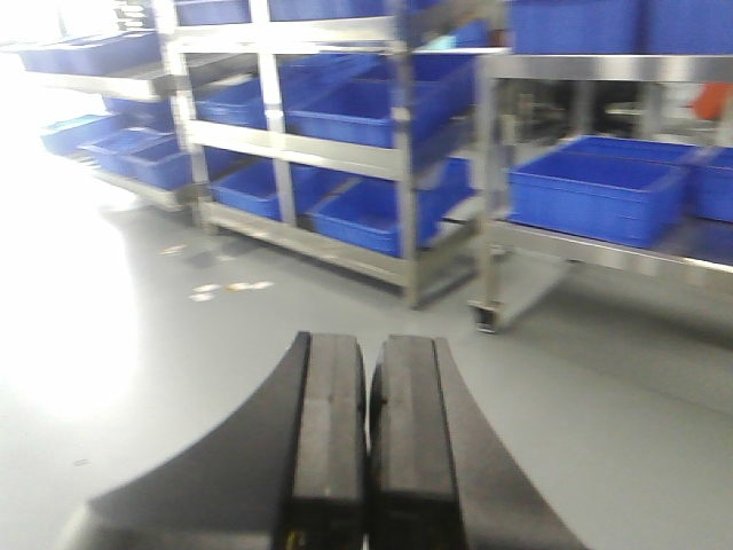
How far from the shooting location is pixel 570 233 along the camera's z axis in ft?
5.33

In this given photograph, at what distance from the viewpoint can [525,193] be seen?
5.491 ft

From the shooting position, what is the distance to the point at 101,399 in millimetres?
1687

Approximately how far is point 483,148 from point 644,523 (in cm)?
98.3

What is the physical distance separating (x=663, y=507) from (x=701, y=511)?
0.07 m

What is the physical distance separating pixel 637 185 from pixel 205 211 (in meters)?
1.81

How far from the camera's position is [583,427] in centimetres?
145.4

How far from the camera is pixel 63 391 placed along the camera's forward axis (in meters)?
1.73

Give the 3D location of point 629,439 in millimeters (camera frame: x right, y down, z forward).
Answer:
(665, 471, 1410)

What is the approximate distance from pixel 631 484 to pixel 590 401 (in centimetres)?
27.4

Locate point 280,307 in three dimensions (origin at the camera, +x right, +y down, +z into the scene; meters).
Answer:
(-0.285, 0.219, 2.080)

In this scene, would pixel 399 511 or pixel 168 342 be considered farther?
pixel 168 342

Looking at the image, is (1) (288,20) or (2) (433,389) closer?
(2) (433,389)

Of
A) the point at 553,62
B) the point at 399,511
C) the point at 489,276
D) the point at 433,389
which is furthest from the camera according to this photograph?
the point at 489,276

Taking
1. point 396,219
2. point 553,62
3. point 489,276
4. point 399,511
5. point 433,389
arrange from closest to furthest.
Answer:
point 399,511 < point 433,389 < point 553,62 < point 489,276 < point 396,219

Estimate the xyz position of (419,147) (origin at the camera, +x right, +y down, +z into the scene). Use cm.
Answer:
(19.8, -32.1, 181.4)

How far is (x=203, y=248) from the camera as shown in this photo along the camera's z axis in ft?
8.47

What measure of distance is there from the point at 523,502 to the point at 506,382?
1.65 metres

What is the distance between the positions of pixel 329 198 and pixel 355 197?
10.5 cm

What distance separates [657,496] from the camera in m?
1.26

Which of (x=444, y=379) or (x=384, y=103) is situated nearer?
(x=444, y=379)

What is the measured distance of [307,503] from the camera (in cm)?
7.2

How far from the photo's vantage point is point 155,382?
5.708 feet
